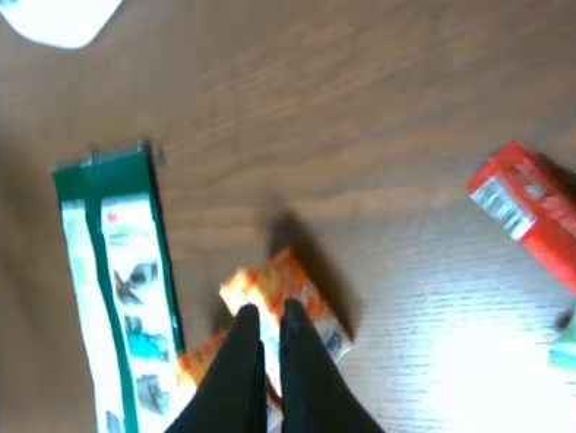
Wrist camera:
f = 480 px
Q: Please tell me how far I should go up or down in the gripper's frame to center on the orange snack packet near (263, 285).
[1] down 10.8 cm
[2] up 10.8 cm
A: 1
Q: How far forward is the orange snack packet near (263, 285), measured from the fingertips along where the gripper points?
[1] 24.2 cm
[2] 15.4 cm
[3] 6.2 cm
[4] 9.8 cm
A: 2
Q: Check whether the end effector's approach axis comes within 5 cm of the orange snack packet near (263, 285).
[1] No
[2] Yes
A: 1
